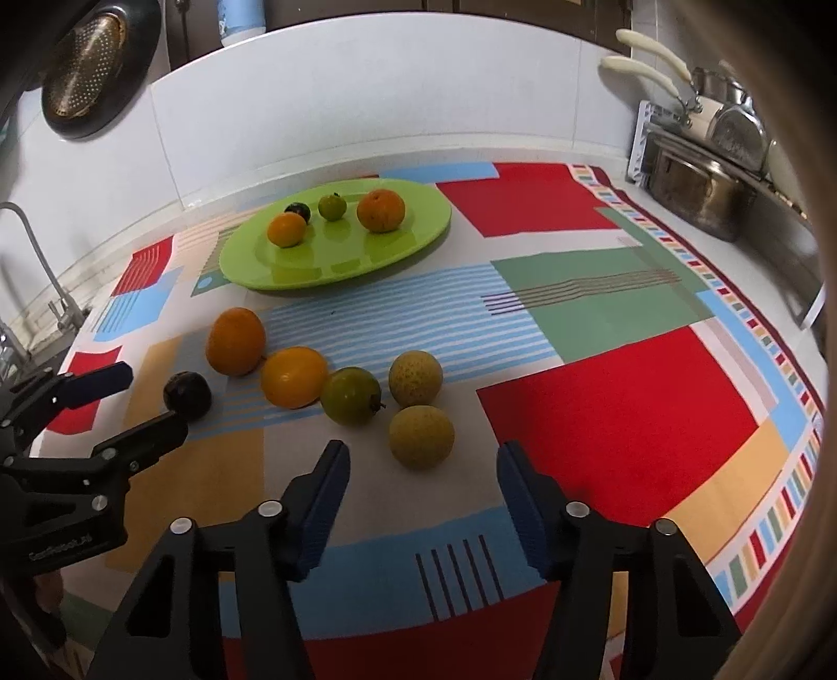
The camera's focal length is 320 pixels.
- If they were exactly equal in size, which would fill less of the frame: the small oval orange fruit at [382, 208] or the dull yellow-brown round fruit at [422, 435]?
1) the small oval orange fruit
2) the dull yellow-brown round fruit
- 1) the small oval orange fruit
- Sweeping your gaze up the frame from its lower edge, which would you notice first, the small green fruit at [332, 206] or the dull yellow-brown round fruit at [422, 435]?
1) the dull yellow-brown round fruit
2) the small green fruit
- 1) the dull yellow-brown round fruit
